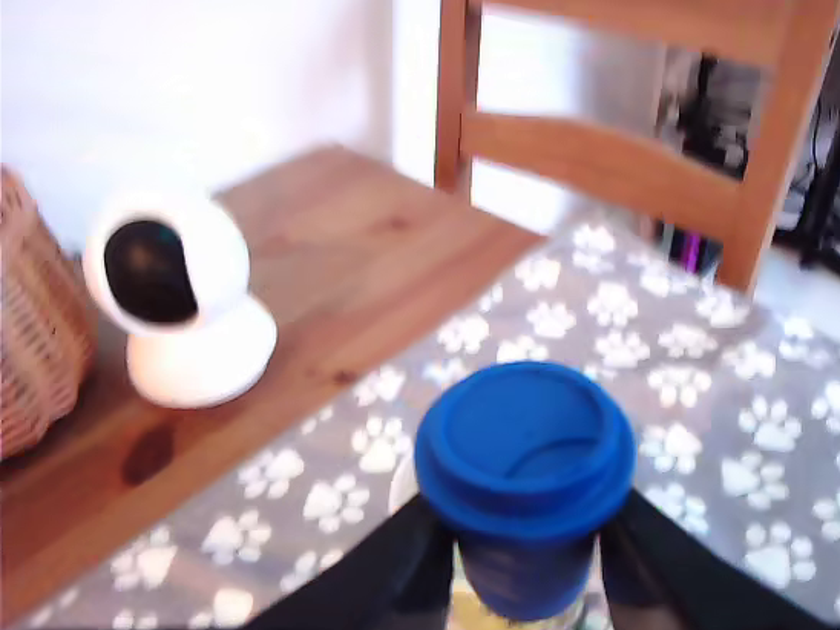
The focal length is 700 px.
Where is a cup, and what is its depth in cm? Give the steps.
Location: (526, 456)
Edges: (452, 528), (630, 435)
Span in the image = √((630 - 452)² + (528 - 435)²) = 201 px
Actual span ≈ 2.9 cm
Distance from the camera = focal length · actual span / span in the image = 700 · 2.9 / 201 = 10.1 cm
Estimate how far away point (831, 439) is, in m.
0.353
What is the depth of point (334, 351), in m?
0.414
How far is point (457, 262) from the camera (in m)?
0.479
